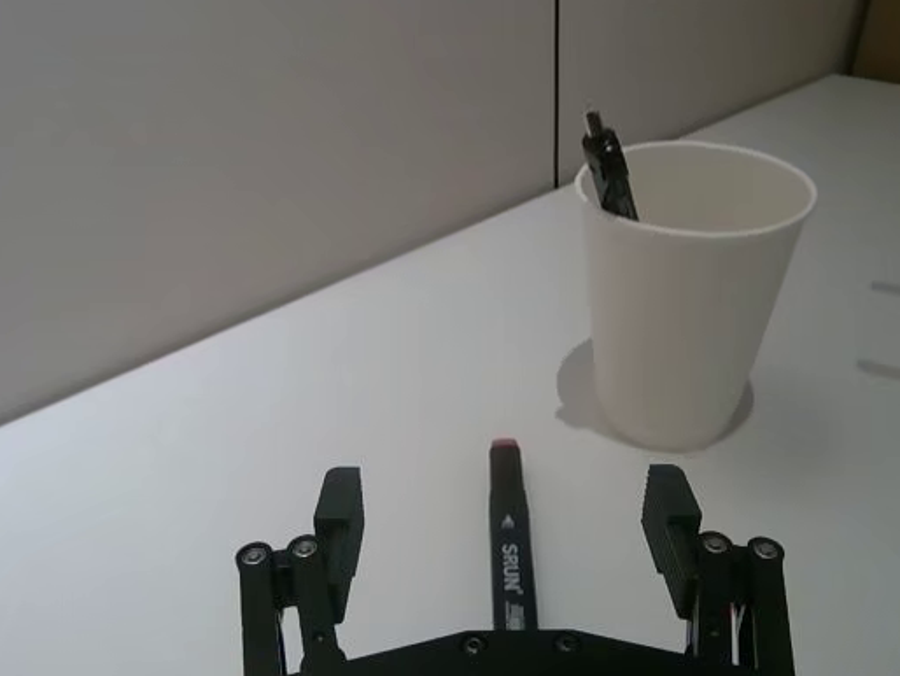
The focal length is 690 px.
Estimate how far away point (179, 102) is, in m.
0.34
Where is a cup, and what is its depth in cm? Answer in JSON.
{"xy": [685, 277], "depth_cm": 23.8}
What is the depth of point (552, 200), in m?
0.52
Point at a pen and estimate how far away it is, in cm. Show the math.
Pixel: (604, 154)
Endpoints: (590, 109), (622, 216)
Size in the image = sqrt((622 - 590)^2 + (216 - 109)^2) = 112 px
Real size: about 3.8 cm
Depth = focal length * real size / size in the image = 690 * 3.8 / 112 = 23.4 cm
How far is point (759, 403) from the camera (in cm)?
32.4
